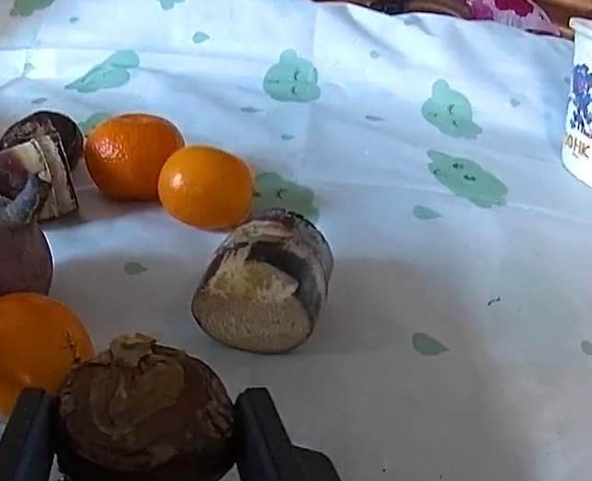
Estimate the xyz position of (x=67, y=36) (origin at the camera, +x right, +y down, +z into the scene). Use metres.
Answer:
(-0.189, -0.181, 0.435)

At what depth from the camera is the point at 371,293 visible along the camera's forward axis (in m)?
0.210

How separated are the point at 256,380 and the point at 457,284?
0.319 ft

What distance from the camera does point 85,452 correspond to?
0.096m

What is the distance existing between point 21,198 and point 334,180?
6.69 inches

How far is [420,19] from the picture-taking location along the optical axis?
0.443 metres

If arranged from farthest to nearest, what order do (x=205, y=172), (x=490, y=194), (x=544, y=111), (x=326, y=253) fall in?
1. (x=544, y=111)
2. (x=490, y=194)
3. (x=205, y=172)
4. (x=326, y=253)

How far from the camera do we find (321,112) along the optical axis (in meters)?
0.373

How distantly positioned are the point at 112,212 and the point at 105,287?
0.186 ft

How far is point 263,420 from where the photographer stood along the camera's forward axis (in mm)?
104

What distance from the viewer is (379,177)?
295 mm

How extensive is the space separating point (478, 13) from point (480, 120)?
319.5cm

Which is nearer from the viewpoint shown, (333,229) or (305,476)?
(305,476)

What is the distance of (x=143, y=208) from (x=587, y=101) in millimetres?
278

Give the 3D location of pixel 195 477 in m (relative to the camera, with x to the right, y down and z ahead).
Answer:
(-0.018, 0.046, 0.101)

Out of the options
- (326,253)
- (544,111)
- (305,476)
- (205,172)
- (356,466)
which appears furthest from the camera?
(544,111)

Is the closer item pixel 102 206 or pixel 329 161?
pixel 102 206

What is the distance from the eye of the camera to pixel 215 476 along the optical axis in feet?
0.342

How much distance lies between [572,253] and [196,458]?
22.2 centimetres

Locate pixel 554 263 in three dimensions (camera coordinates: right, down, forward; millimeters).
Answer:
(123, 10, 244)

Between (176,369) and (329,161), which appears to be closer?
(176,369)

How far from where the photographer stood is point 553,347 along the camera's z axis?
0.196 m

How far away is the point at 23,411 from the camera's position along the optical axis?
0.096 m
